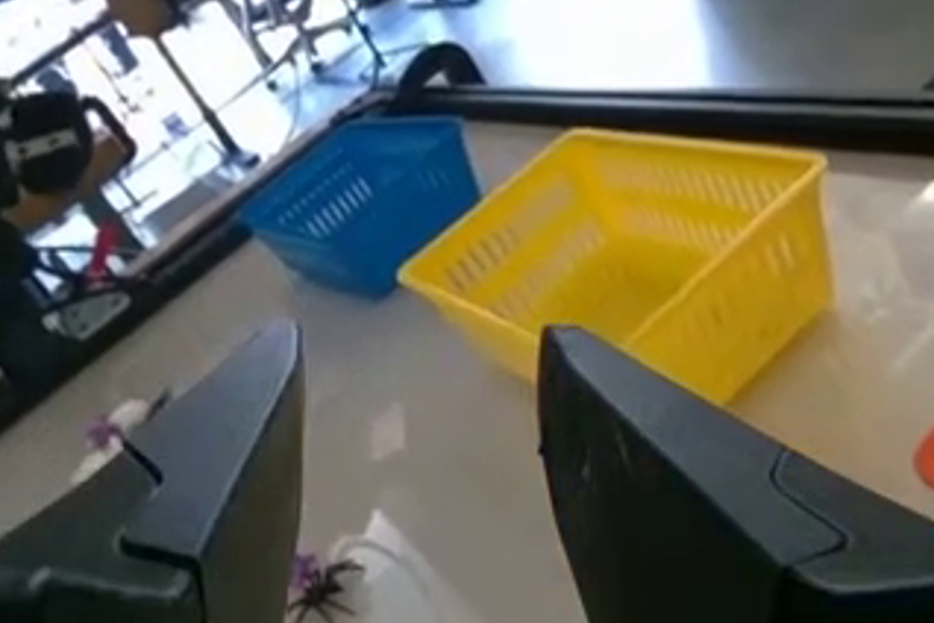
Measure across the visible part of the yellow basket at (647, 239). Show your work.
Actual size ~ 16.3 cm
Edge pixels: (437, 239), (833, 287)
Size in pixels = sqrt((833 - 437)**2 + (287 - 239)**2) = 399 px
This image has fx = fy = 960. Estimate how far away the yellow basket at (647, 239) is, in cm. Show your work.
Distance from the camera = focal length * actual size / size in pixels = 960 * 16.3 / 399 = 39.2 cm
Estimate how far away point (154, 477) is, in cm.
7.0
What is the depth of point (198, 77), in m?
3.436
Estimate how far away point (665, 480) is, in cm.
7.6
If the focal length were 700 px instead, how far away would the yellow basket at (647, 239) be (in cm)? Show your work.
Distance from the camera = focal length * actual size / size in pixels = 700 * 16.3 / 399 = 28.6 cm
